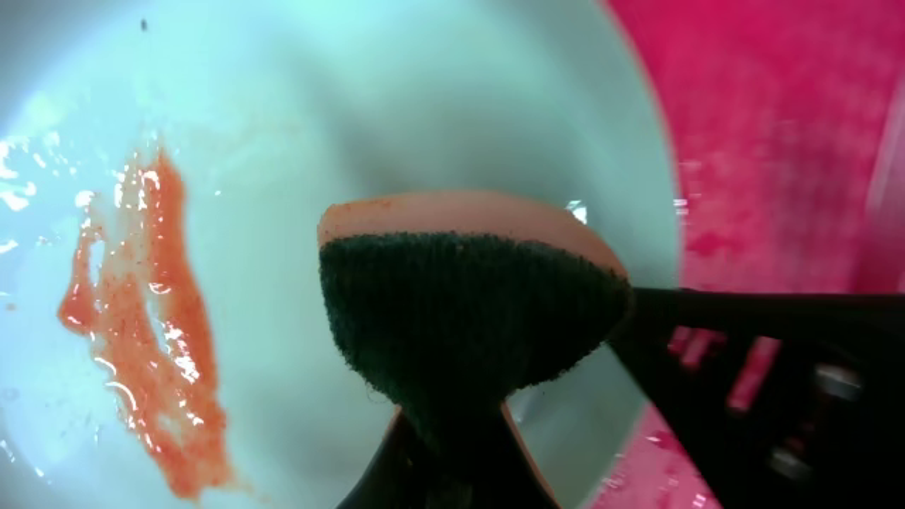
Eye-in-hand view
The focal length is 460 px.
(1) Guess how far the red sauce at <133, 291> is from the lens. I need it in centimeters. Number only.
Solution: 9.9
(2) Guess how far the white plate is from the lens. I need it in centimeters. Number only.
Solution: 10.2
